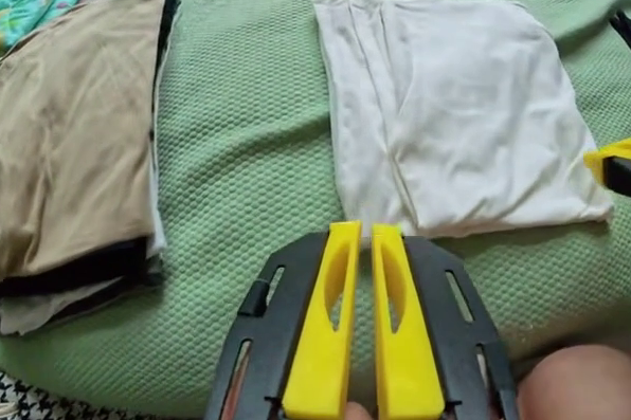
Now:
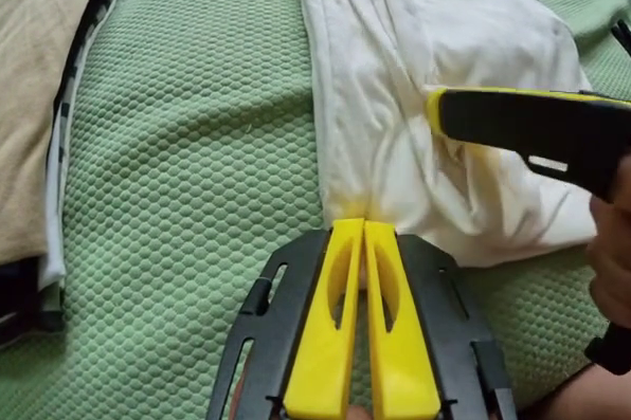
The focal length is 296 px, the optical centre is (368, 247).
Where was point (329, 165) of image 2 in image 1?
[342, 169]
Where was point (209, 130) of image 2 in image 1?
[261, 148]
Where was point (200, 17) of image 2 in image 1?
[244, 60]
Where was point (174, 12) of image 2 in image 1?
[223, 55]
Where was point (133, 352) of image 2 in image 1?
[212, 296]
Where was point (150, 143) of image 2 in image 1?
[221, 158]
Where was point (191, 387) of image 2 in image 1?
hidden
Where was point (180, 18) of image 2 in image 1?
[229, 61]
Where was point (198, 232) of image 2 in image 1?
[257, 216]
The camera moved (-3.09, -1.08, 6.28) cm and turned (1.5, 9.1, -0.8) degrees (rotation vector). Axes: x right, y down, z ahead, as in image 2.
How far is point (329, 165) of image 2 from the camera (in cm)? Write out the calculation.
In image 1: (342, 169)
Lens distortion: small
With the camera's turn undone = (342, 169) rotated by (-1.5, -9.1, 0.8) degrees = (295, 175)
Disparity in x = 295 − 329 = -34 px
Pixels from centre = 295 − 368 = -73 px
Depth = (focal length × move right − pixels from centre × move ahead) ÷ disparity = (296 × (-3.09) − (-73) × 6.28) ÷ (-34) = (-914.64 − (-458.44)) ÷ (-34) = -456.2 ÷ (-34) = 13.4 cm
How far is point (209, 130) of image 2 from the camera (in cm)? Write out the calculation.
In image 1: (261, 148)
Lens distortion: too large to triangulate
Depth by eye ≈ 13.0 cm
